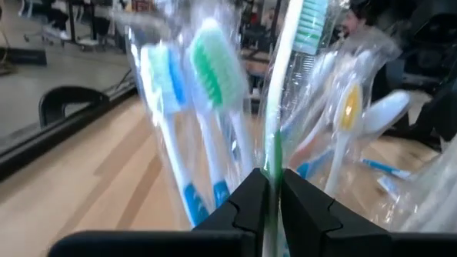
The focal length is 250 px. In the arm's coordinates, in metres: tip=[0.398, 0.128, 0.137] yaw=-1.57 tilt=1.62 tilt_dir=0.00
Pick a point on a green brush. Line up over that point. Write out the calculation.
Green brush: pixel (271, 154)
Where the gripper would land: (271, 184)
Gap right in the image ≈ -0.003 m
Gap up in the image ≈ -0.004 m
Image right, in the arm's axes = (cos(yaw), sin(yaw)) = (cos(-1.57), sin(-1.57)) = (0.001, -1.000)
Image up, in the arm's axes = (-sin(yaw), cos(yaw)) = (1.000, 0.001)
Move = gap right * image right + gap up * image up = -0.003 * (0.001, -1.000) + (-0.004) * (1.000, 0.001) = (-0.004, 0.003) m
Target = tip + move = (0.398, 0.128) + (-0.004, 0.003) = (0.394, 0.131) m
Length of the move = sqrt((-0.004)^2 + 0.003^2) = 0.005 m
Lined up to begin with (within 0.02 m)? 0.005 < 0.02, so yes
